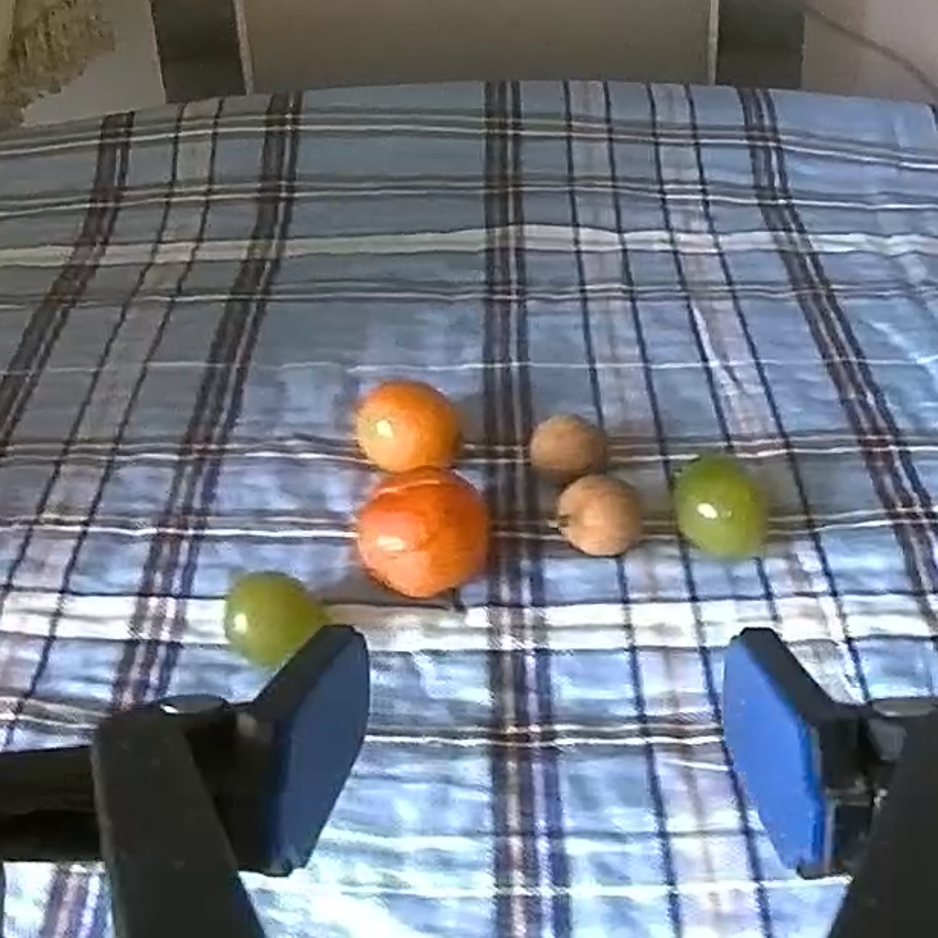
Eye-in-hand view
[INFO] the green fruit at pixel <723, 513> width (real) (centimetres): 3
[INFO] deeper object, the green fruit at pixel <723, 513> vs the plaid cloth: plaid cloth
